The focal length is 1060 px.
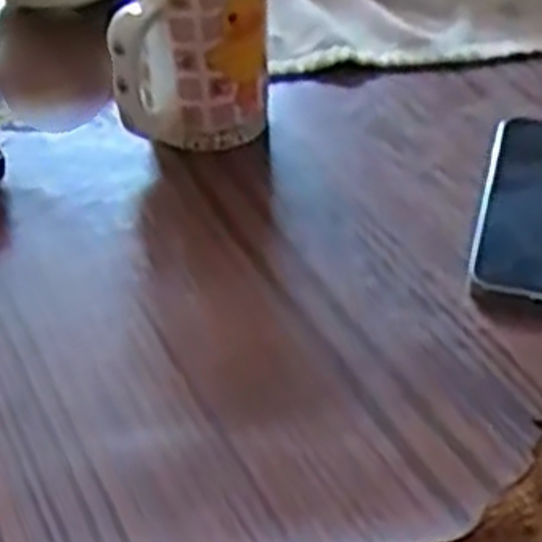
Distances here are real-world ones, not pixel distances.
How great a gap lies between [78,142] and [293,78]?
163 mm

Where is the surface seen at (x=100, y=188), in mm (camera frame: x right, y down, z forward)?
(-104, -50, 640)

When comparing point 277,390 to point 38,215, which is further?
point 38,215

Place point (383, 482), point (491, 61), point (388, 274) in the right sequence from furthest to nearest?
point (491, 61) > point (388, 274) > point (383, 482)

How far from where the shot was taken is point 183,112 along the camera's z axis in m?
0.66

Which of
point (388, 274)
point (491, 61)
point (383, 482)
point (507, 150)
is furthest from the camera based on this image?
point (491, 61)

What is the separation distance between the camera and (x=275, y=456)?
482 millimetres

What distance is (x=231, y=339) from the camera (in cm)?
54.7

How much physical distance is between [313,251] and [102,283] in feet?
0.39

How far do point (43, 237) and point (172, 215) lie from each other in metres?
0.08

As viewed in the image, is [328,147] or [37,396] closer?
[37,396]

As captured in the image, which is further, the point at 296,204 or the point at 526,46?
the point at 526,46

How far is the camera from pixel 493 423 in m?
0.50

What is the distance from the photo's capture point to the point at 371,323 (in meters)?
0.55

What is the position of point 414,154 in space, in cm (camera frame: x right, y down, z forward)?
(8.8, -7.2, 66.8)

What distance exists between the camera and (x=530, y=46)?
784mm

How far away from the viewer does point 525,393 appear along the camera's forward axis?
0.52m

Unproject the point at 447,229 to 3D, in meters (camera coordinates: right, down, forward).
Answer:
(0.099, -0.023, 0.611)

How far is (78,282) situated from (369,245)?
16.2cm

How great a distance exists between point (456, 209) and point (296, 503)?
0.23 meters

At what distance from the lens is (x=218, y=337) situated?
550mm

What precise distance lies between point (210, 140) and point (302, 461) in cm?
26.3

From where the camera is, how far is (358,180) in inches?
25.04
